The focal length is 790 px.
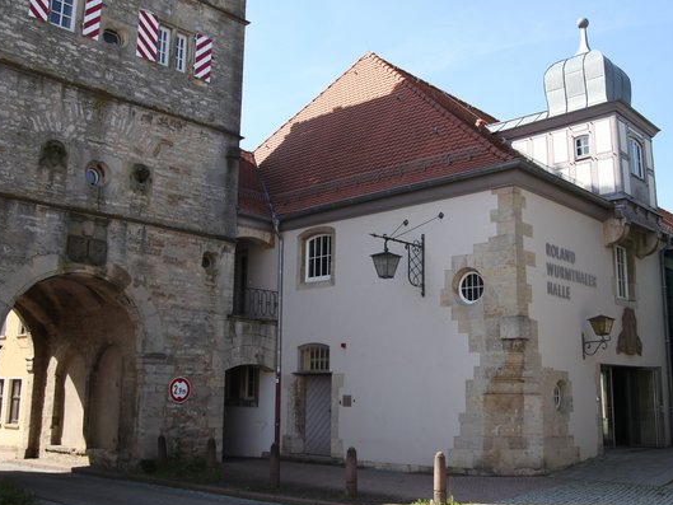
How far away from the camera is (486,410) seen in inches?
643

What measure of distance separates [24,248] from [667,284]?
56.6 feet

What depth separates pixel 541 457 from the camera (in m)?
16.0

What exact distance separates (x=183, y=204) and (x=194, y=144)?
1524mm

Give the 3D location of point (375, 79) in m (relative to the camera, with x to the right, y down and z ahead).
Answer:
(1.18, -5.20, 23.63)

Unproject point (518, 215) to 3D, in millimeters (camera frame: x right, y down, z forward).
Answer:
(3825, -780, 16732)

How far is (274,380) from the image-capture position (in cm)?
2087

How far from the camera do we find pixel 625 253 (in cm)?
2116

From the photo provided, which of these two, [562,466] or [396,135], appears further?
[396,135]

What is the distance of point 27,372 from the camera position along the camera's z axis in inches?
828

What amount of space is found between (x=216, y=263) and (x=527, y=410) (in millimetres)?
7971

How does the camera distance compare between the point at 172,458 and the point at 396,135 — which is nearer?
the point at 172,458

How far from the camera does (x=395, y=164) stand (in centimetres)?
1984

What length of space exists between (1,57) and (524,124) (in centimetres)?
1325

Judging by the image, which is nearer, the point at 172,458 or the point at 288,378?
the point at 172,458

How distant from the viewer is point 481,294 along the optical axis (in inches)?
675

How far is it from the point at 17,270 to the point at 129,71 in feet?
17.4

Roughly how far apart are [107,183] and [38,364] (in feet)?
21.6

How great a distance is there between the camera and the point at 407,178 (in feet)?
62.9

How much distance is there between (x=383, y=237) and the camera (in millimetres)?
17604

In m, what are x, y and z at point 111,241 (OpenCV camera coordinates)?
(-4.90, -0.25, 17.02)
